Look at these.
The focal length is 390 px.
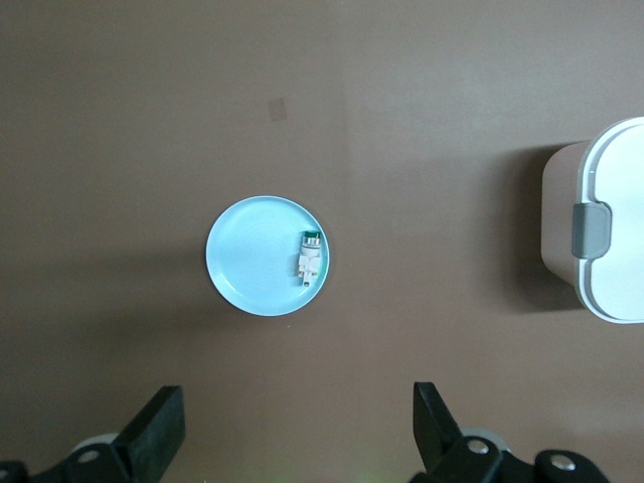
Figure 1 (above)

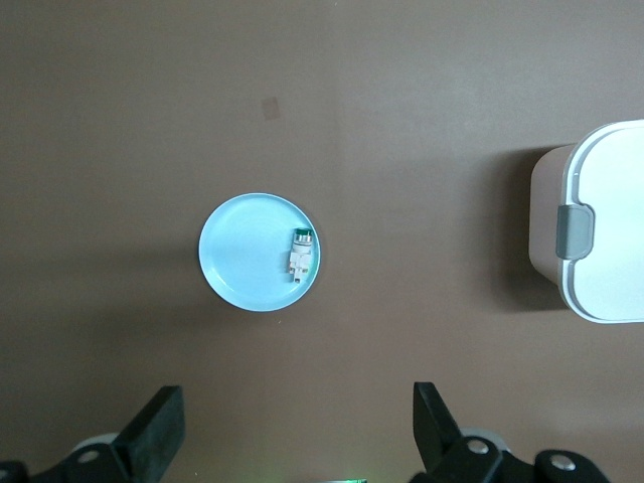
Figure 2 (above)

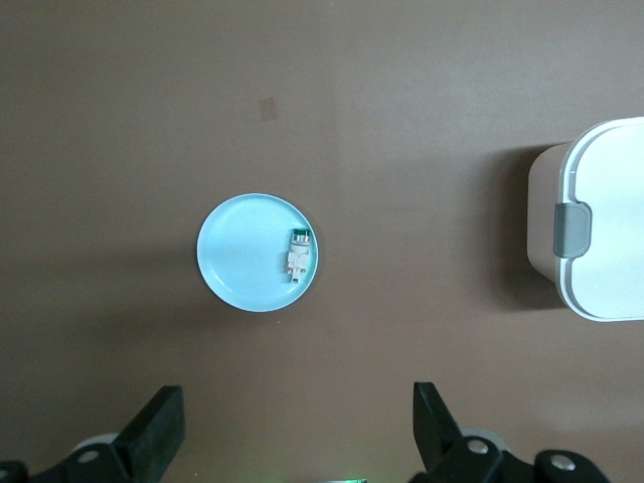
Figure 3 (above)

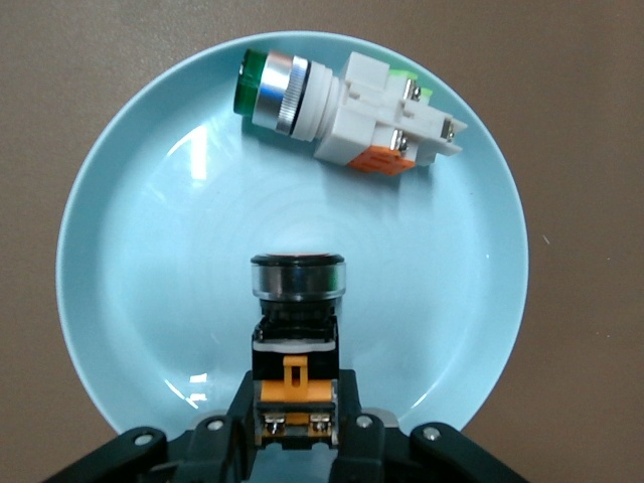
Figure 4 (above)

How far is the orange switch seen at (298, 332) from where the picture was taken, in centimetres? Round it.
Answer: 14cm
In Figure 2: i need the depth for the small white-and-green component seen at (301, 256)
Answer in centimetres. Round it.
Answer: 58cm
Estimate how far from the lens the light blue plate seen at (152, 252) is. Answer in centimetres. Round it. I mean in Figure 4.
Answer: 15cm
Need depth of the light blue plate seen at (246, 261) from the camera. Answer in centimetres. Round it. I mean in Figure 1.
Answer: 60cm
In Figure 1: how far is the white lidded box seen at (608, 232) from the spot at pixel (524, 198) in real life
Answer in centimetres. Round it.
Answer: 16cm
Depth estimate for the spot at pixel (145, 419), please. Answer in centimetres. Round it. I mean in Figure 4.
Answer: 15cm
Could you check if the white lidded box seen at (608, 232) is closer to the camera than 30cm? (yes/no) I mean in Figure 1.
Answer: no
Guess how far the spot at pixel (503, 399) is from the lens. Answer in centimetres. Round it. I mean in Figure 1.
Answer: 65cm
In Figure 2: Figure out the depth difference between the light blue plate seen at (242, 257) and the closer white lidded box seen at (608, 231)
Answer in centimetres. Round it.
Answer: 16cm
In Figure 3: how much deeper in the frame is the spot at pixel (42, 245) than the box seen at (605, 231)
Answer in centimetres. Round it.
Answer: 17cm
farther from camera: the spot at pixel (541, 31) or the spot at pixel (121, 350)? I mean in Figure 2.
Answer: the spot at pixel (121, 350)
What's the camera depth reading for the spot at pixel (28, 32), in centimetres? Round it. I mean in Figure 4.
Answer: 14cm
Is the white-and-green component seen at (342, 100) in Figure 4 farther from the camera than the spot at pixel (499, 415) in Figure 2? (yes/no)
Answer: no
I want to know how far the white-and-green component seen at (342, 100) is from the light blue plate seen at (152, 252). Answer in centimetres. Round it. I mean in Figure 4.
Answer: 9cm
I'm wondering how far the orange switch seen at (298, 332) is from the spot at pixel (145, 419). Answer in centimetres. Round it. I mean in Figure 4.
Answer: 7cm
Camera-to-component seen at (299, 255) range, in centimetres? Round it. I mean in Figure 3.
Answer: 58cm
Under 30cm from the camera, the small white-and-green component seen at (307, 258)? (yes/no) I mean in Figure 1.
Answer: no
